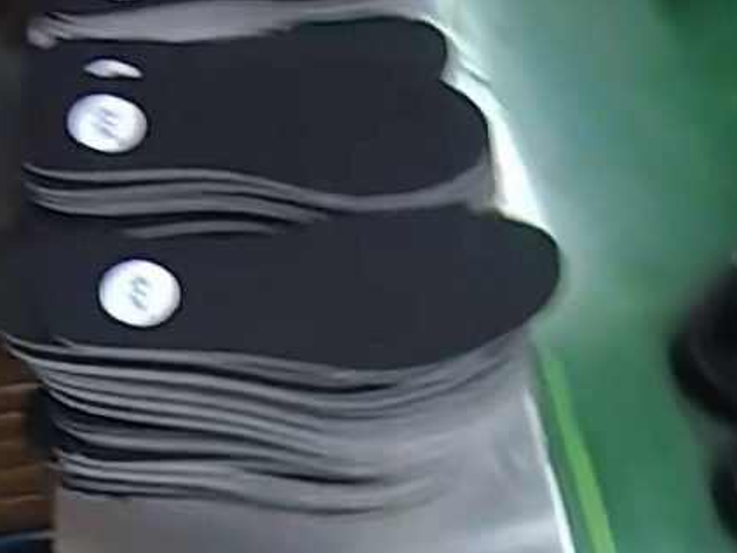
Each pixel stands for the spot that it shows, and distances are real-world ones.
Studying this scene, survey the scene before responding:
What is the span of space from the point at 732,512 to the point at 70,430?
0.319 m

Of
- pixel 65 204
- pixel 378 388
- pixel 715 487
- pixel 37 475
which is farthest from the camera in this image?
pixel 37 475

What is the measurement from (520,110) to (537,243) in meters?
0.234

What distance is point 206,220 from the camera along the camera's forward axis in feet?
1.496

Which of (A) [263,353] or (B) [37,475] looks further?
(B) [37,475]

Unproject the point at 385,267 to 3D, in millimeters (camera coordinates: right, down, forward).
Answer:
(7, -4, 432)

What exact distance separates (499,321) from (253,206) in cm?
12.3

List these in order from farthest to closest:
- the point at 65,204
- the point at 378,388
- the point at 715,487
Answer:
the point at 715,487 → the point at 65,204 → the point at 378,388

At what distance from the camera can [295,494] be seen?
18.48 inches

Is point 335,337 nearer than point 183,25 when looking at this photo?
Yes

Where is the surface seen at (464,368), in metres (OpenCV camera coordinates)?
(0.038, 0.036, 0.405)

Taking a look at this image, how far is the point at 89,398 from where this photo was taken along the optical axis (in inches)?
17.11

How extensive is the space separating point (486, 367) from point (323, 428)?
7.4 centimetres

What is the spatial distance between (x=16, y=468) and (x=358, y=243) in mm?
415

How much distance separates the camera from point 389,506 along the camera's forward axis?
1.516 feet

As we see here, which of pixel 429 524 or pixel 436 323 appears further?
pixel 429 524

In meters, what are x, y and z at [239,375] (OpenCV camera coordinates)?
(-0.051, 0.039, 0.413)

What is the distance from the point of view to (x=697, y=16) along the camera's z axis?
687mm

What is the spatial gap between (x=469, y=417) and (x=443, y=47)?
0.193 metres

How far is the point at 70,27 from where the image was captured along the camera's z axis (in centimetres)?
52.2

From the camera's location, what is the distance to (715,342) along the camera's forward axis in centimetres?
51.1

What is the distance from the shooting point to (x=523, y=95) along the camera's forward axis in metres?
0.648

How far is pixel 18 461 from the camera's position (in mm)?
746
